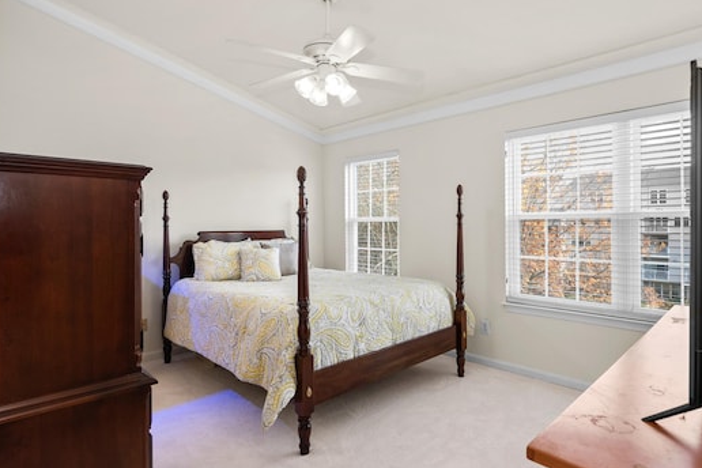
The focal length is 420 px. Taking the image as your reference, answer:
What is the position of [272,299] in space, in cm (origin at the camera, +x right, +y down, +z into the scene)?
(-49, 41, 275)

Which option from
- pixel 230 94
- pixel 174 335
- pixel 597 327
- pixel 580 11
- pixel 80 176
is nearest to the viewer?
pixel 80 176

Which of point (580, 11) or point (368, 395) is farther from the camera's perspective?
point (368, 395)

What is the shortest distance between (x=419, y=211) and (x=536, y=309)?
1.41 m

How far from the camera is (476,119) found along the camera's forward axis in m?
3.61

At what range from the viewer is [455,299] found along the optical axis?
3.45 metres

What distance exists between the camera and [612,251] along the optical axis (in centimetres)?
288

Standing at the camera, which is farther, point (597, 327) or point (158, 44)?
point (158, 44)

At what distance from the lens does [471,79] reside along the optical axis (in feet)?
11.2

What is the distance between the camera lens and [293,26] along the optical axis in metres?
3.09

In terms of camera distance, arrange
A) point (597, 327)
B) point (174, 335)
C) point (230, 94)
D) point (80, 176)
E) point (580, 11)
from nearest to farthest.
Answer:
point (80, 176) → point (580, 11) → point (597, 327) → point (174, 335) → point (230, 94)

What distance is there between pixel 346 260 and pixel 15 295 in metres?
3.85

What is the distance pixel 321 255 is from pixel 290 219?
2.00ft

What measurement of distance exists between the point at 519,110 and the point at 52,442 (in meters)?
3.40

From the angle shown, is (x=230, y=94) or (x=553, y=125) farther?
(x=230, y=94)

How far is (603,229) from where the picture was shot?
2.93 meters

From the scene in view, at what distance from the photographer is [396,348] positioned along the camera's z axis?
9.57ft

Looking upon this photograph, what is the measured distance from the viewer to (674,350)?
1334 millimetres

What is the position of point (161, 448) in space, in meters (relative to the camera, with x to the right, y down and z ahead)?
(-1.05, 1.19, 2.50)

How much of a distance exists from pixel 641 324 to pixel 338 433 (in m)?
2.10

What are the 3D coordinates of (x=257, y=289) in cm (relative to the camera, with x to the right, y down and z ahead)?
(-71, 42, 335)

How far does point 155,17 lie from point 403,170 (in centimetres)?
248

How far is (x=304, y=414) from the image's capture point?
2.37 meters
